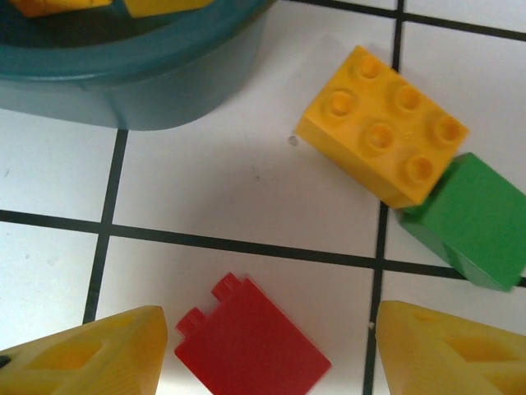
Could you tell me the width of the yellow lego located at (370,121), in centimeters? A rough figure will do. 5 cm
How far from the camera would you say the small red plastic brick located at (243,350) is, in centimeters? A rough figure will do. 10 cm
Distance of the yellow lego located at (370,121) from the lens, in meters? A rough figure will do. 0.10 m
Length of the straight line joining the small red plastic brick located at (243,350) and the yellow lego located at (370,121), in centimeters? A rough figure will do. 8 cm
